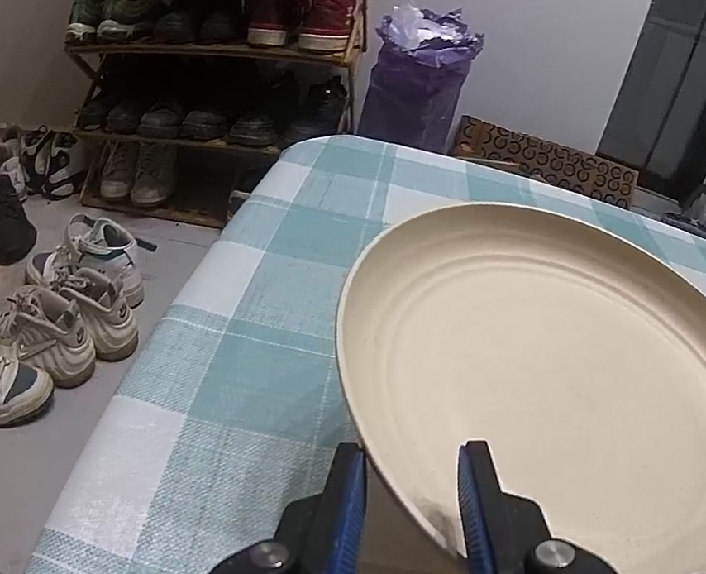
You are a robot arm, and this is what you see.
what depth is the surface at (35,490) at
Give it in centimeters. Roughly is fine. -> 59 cm.
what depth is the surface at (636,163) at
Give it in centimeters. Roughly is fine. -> 182 cm.
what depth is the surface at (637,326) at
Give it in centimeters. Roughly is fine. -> 20 cm.
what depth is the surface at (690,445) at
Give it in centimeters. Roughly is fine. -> 16 cm.
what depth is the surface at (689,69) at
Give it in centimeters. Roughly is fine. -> 154 cm.
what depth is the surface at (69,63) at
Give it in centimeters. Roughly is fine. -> 124 cm.
